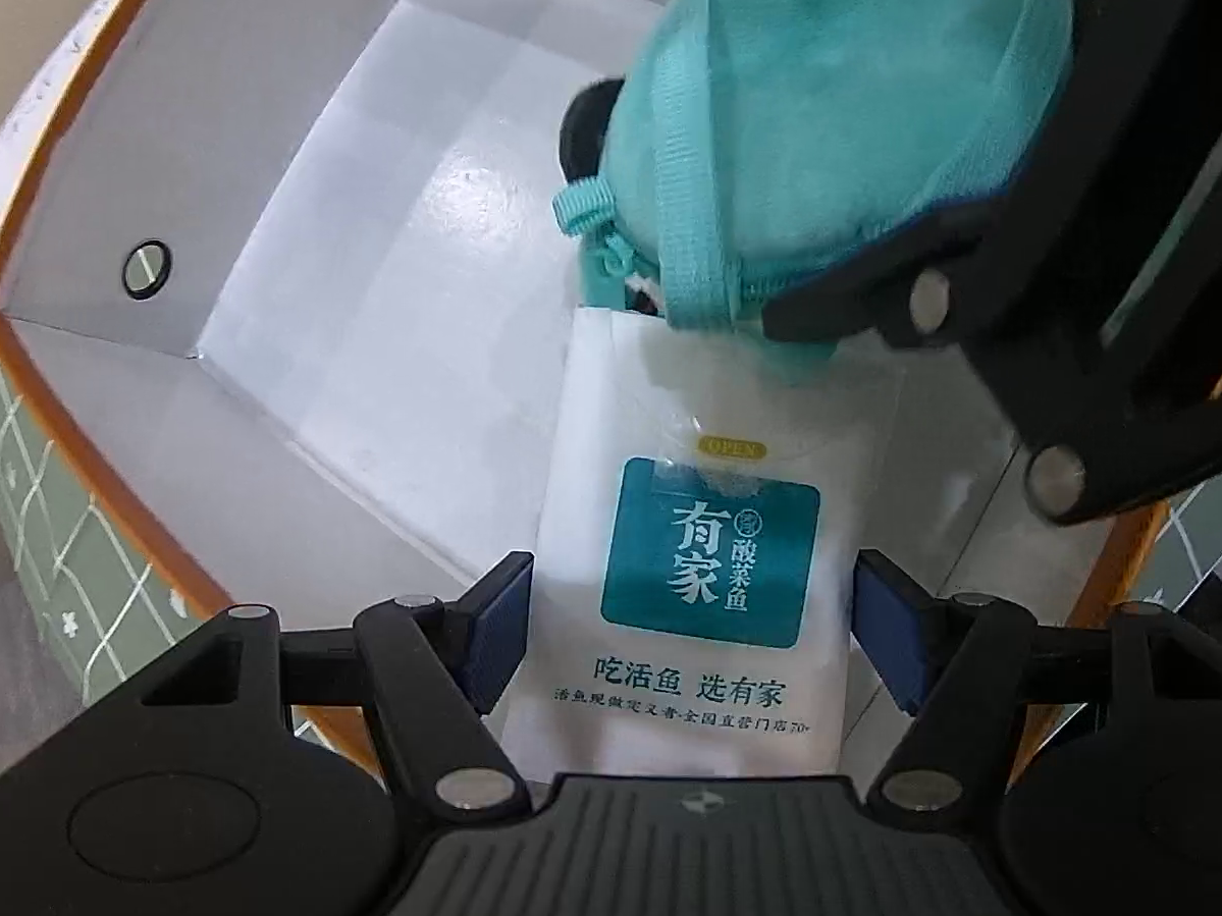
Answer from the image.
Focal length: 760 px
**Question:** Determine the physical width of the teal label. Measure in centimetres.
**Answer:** Just about 3.7 cm.

